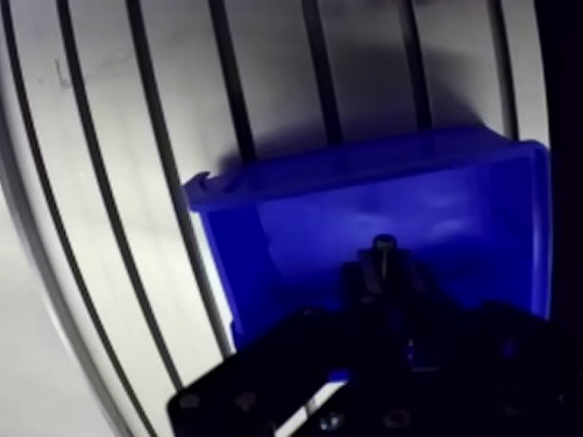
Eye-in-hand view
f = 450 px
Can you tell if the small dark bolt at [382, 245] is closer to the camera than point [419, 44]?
yes
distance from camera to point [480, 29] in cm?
20.9
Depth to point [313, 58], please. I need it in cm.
23.2
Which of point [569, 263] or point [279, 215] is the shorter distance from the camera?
point [279, 215]
